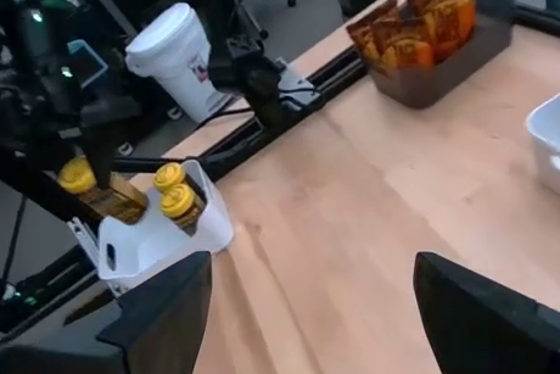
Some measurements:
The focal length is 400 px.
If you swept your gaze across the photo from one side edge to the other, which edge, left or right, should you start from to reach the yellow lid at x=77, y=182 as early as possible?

left

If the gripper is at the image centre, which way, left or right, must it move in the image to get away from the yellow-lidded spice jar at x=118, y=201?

right

